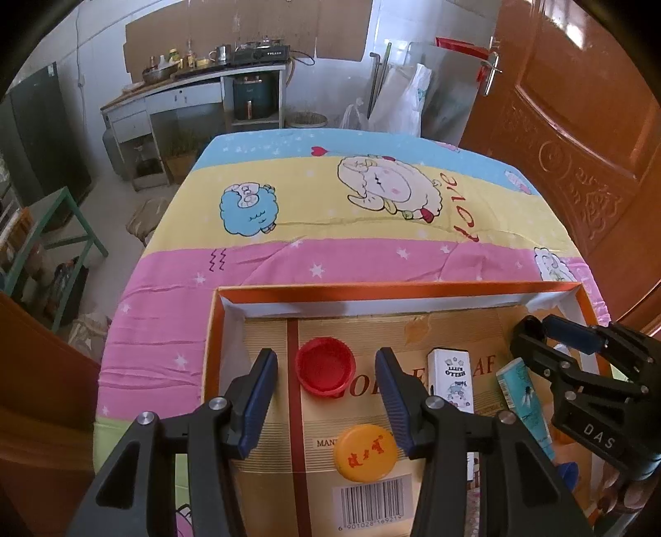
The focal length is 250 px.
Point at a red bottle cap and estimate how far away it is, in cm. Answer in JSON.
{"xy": [324, 362], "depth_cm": 12.9}
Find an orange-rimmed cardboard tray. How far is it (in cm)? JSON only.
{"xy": [290, 485], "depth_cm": 9.4}
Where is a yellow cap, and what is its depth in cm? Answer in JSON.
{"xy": [366, 450], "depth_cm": 9.6}
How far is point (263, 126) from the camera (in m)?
1.275
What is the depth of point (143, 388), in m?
0.112
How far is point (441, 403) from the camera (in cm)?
7.3
